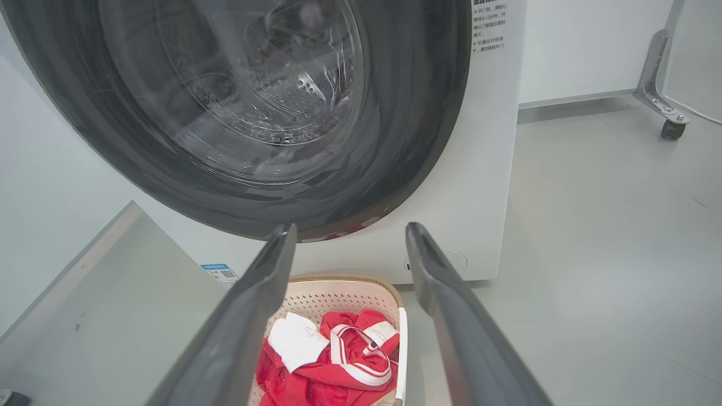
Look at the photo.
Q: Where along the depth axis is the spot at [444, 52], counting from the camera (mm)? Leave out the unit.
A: 267
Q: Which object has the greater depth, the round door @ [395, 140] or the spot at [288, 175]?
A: spot at [288, 175]
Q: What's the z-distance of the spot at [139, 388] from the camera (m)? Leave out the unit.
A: 0.602
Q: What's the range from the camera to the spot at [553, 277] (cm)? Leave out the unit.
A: 55.2
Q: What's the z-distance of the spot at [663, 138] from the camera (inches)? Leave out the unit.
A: 29.5
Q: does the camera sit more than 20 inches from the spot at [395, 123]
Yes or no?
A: No
